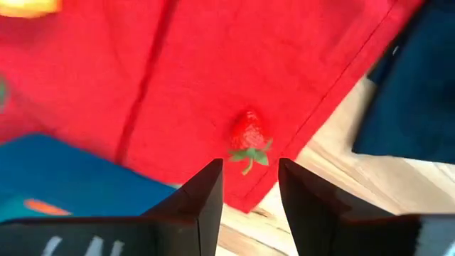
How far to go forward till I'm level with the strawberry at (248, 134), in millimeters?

72

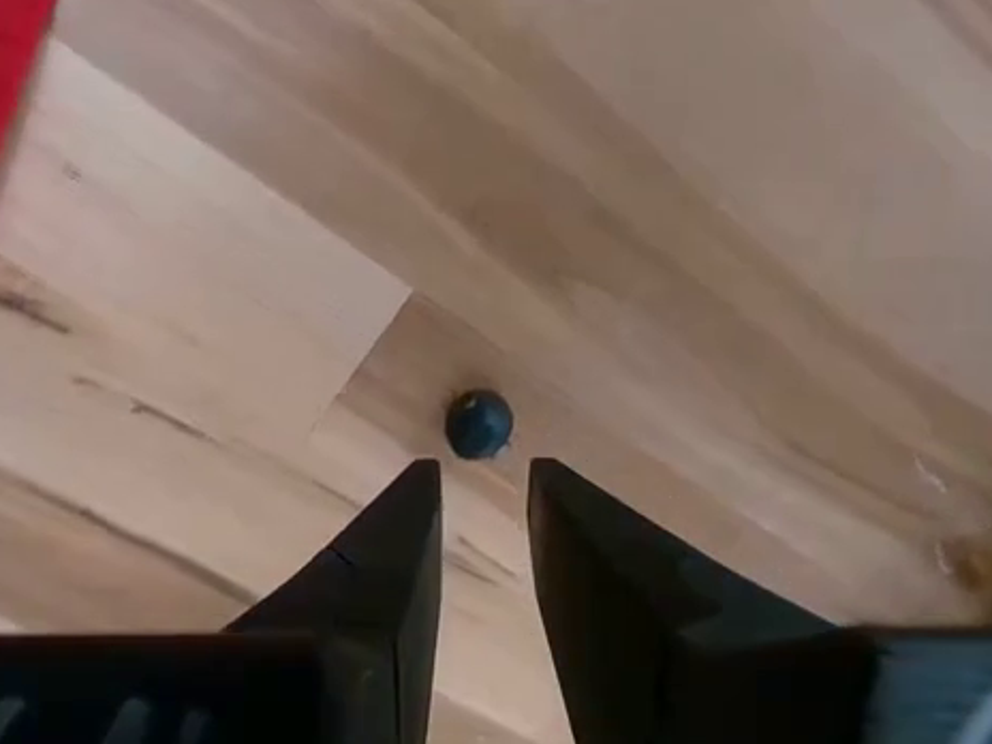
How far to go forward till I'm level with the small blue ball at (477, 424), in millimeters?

38

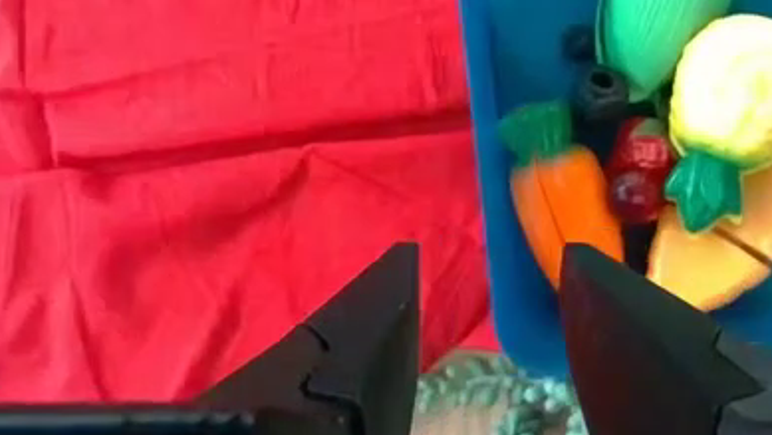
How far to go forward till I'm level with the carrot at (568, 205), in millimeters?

132

